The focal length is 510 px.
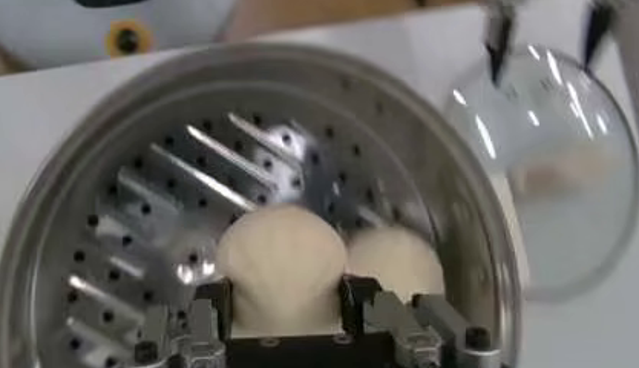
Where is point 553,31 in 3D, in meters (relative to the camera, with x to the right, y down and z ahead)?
(0.285, -0.187, 0.649)

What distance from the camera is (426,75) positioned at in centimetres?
58.0

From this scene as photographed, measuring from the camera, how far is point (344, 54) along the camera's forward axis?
295mm

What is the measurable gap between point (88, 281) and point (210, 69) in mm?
150

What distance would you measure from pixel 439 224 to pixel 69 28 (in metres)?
0.825

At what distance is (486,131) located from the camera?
596mm

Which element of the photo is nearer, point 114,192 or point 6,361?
point 6,361

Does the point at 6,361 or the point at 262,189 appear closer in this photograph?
the point at 6,361

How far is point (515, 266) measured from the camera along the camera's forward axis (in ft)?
1.120

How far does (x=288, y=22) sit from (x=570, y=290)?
0.992 metres

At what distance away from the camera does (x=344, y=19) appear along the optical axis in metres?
1.419

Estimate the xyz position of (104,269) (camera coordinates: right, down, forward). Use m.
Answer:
(-0.134, 0.053, 0.304)

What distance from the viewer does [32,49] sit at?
0.868 m

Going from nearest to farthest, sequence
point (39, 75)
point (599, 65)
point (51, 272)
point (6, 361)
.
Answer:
point (6, 361) < point (51, 272) < point (39, 75) < point (599, 65)

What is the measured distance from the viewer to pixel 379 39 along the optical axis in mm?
560

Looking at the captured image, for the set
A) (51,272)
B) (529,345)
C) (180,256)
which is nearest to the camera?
(51,272)

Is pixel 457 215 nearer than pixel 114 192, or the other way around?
pixel 114 192

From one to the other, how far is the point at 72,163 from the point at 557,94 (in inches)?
22.28

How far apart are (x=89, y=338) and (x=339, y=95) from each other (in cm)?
22.1

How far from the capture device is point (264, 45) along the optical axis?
28.0 cm

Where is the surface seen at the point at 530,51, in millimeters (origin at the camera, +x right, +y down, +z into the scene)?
(250, -159, 630)

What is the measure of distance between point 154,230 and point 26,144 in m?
0.192

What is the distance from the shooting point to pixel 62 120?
0.428 metres
